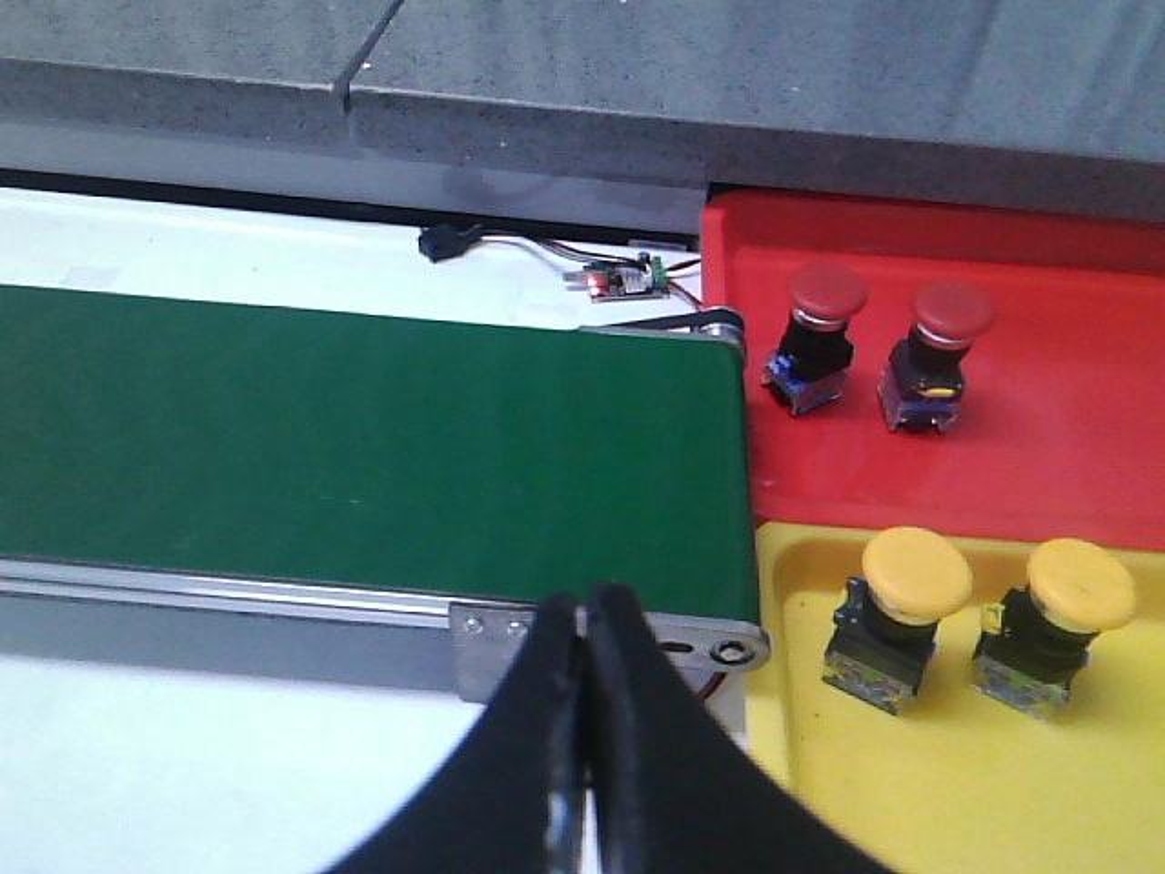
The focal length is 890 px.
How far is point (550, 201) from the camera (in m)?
0.58
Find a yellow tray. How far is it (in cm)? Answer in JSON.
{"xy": [956, 783], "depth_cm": 34.4}
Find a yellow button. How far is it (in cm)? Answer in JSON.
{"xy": [916, 574], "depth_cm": 31.9}
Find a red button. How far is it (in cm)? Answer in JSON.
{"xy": [827, 292], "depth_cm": 42.6}
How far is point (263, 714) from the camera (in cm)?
35.8
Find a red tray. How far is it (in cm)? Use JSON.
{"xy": [1053, 454], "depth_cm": 45.7}
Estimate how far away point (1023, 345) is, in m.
0.51
